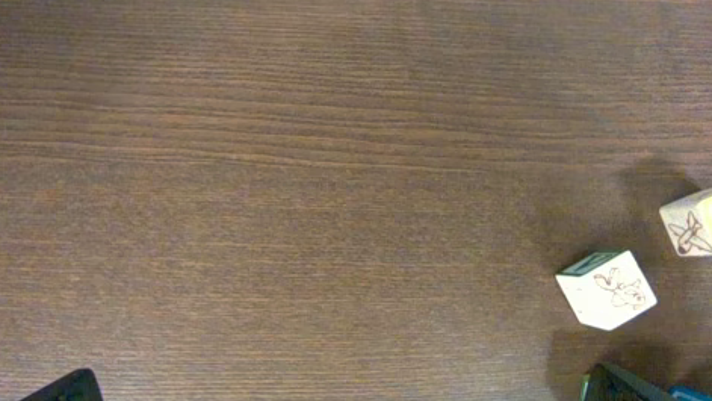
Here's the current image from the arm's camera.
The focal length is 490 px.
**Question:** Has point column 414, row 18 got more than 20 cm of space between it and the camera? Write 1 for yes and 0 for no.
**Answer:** 1

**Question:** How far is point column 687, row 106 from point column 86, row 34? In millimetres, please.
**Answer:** About 355 mm.

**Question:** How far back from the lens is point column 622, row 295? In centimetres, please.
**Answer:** 24.7 cm from the camera.

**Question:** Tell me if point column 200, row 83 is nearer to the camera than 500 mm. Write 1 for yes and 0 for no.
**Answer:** 1

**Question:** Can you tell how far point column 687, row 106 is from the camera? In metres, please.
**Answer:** It's about 0.295 m away.

